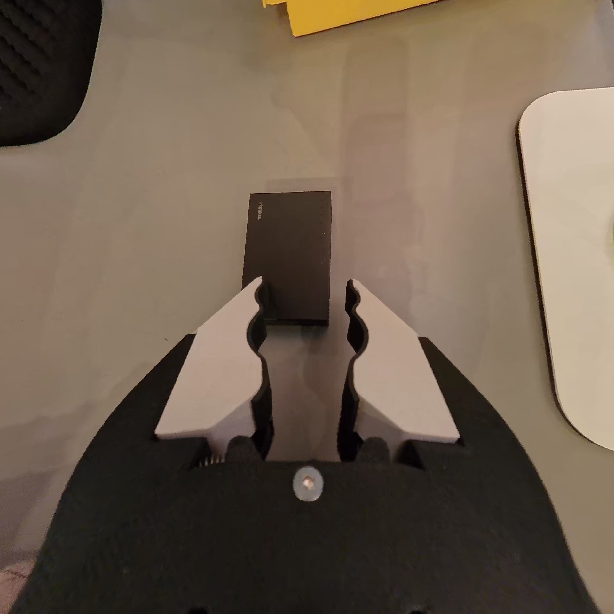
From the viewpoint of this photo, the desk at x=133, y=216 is 20 centimetres away.
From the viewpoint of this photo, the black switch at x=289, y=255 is 16 centimetres away.
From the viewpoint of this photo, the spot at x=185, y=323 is 18 centimetres away.
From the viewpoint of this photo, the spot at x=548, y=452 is 14 centimetres away.
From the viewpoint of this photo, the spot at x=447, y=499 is 5 centimetres away.
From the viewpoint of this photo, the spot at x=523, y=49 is 19 centimetres away.
